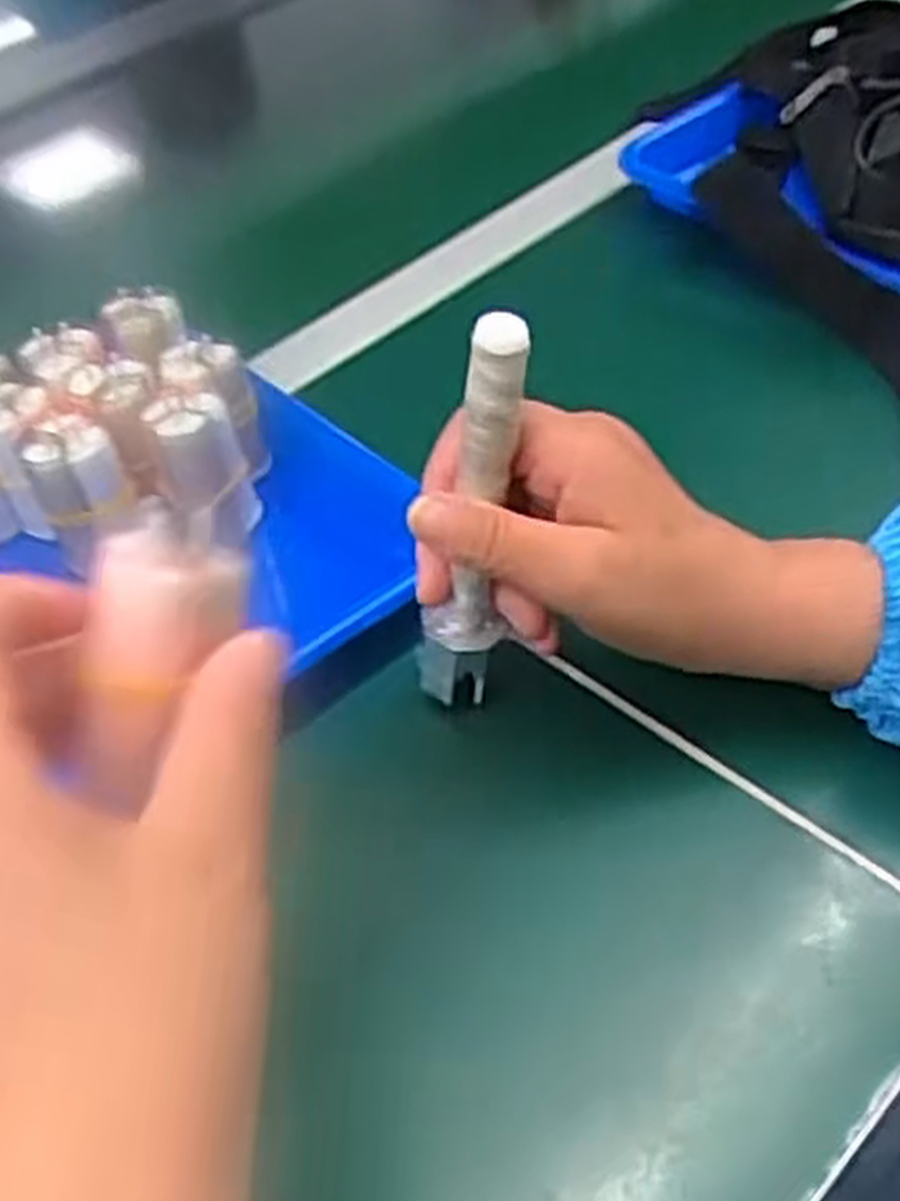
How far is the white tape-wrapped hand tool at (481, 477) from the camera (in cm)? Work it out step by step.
Opposite edges: (501, 308), (456, 707)
Physical size across the view: about 13.4 cm
Size in the image = sqrt((501 - 456)^2 + (707 - 308)^2) = 402 px
Focal length: about 1170 px
Distance from the camera = focal length * physical size / size in the image = 1170 * 13.4 / 402 = 39.0 cm
